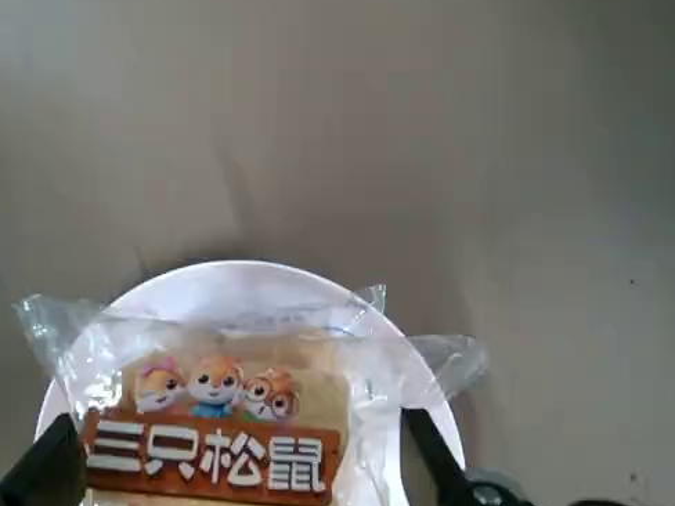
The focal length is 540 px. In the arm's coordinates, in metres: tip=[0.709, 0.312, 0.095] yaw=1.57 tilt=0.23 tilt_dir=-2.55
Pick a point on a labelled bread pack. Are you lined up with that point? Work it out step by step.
Labelled bread pack: at (216, 444)
Where the gripper would land: (248, 413)
Gap right in the picture ≈ -0.005 m
Gap up in the picture ≈ -0.003 m
Picture right, in the arm's axes = (cos(yaw), sin(yaw)) = (cos(1.57), sin(1.57)) = (0.001, 1.000)
Picture up, in the arm's axes = (-sin(yaw), cos(yaw)) = (-1.000, 0.001)
Move = gap right × picture right + gap up × picture up = -0.005 × (0.001, 1.000) + (-0.003) × (-1.000, 0.001) = (0.003, -0.005) m
Goal = tip + move = (0.709, 0.312) + (0.003, -0.005) = (0.712, 0.307) m
Distance to move = √(0.003² + (-0.005)²) = 0.006 m
Lined up (within 0.02 m)? 0.006 < 0.02, so yes
